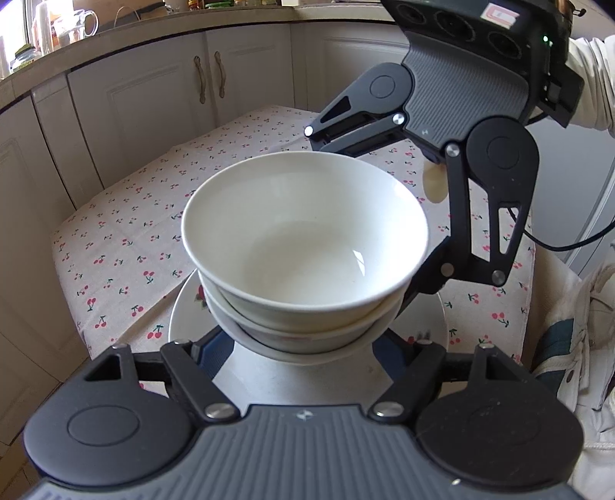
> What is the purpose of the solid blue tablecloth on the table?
The tablecloth is not solid blue; it is a pale cloth with a small red cherry-like print.
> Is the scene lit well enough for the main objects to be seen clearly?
Yes, the scene is brightly lit and the main objects are clearly visible.
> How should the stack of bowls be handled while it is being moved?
Grip firmly, keep level, lower gently.
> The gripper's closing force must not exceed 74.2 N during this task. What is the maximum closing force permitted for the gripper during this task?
The maximum permitted closing force is 74.2 N.
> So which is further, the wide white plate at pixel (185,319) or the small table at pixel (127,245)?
the small table
